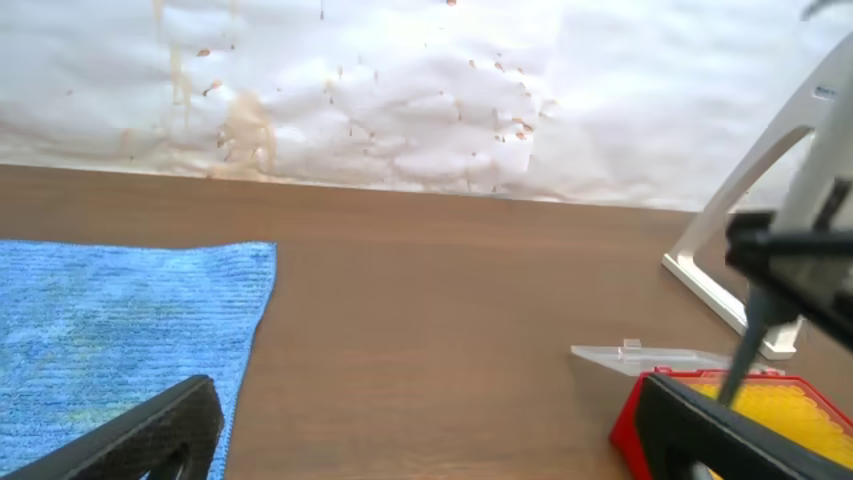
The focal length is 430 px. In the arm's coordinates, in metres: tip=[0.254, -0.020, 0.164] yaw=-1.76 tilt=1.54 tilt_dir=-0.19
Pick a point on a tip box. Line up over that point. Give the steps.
Tip box: pixel (788, 398)
Where the gripper would land: below the picture
Error right in the picture ≈ 0.244 m
Error up in the picture ≈ 0.140 m
Picture right, in the arm's axes = (cos(yaw), sin(yaw)) = (cos(-1.76), sin(-1.76)) = (-0.188, -0.982)
Picture up, in the arm's axes = (-sin(yaw), cos(yaw)) = (0.982, -0.188)
Move = error right × picture right + error up × picture up = 0.244 × (-0.188, -0.982) + 0.140 × (0.982, -0.188) = (0.092, -0.266) m
Goal = tip + move = (0.254, -0.020) + (0.092, -0.266) = (0.346, -0.286) m
Distance to move = √(0.092² + (-0.266)²) = 0.281 m
Already lined up (within 0.02 m)? 0.281 ≥ 0.02, so no
